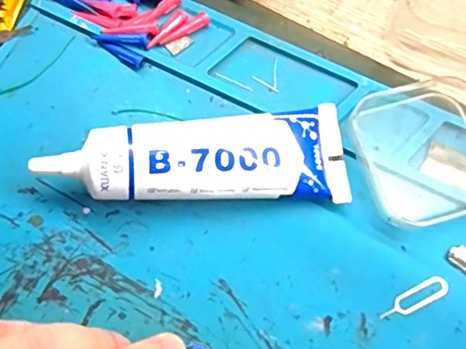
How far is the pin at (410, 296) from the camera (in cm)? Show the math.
Endpoints: (379, 318), (447, 282)
Real span ≈ 3.3 cm
Apparent span = sqrt((447 - 379)^2 + (318 - 282)^2) = 77 px
Focal length ≈ 550 px
Depth = focal length * real span / apparent span = 550 * 3.3 / 77 = 23.6 cm
